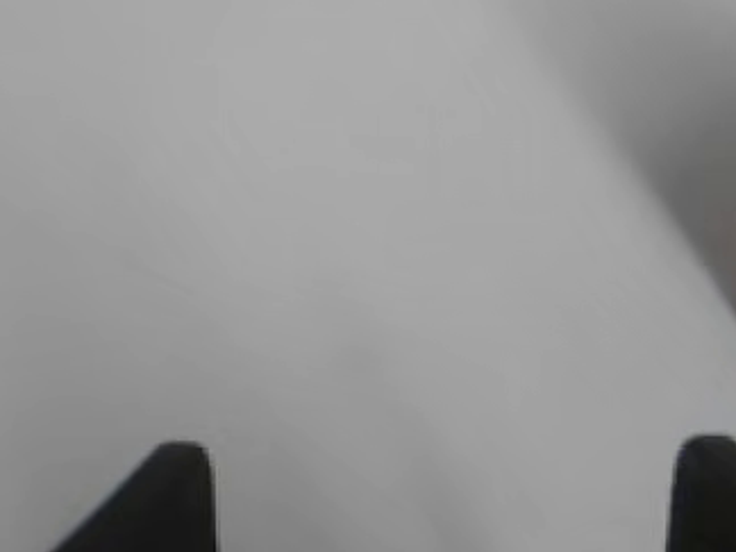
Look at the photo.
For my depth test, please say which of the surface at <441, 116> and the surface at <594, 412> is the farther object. The more distant is the surface at <441, 116>.
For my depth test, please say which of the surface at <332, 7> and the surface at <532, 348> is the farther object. The more distant is the surface at <332, 7>.
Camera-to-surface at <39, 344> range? Looks like 0.293 meters.
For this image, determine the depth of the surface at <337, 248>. It's roughly 0.295 meters from the lens.
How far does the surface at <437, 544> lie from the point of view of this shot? About 0.257 meters from the camera.
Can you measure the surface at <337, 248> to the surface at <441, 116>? Around 0.049 meters, point to point.
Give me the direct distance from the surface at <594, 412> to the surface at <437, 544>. Looks like 0.048 meters.
